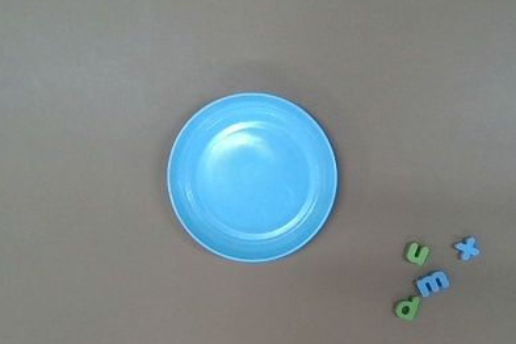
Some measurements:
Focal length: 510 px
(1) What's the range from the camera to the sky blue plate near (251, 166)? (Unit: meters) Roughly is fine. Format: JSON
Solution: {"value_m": 0.62}
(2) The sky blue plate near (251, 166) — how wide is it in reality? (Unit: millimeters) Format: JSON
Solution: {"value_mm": 199}
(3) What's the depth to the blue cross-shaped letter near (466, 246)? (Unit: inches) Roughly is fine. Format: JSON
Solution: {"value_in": 25}
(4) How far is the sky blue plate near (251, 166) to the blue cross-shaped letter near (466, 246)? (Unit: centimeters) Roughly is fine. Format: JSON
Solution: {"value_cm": 28}
